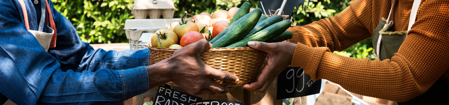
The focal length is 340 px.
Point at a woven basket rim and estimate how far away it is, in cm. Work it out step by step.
Pixel: (209, 48)
Edge pixels: (148, 47), (256, 49)
Size in the image = √((256 − 148)² + (49 − 47)²) = 108 px
Physical size ≈ 23.2 cm
Depth = focal length × physical size ÷ size in the image = 340 × 23.2 ÷ 108 = 73.0 cm
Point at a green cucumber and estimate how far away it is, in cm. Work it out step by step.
Pixel: (264, 34)
Edge pixels: (226, 47), (291, 23)
Size in the image = √((291 − 226)² + (47 − 23)²) = 69 px
Physical size ≈ 16.4 cm
Depth = focal length × physical size ÷ size in the image = 340 × 16.4 ÷ 69 = 80.8 cm
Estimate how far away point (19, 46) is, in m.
0.69
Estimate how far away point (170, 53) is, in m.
0.74
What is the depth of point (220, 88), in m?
0.76
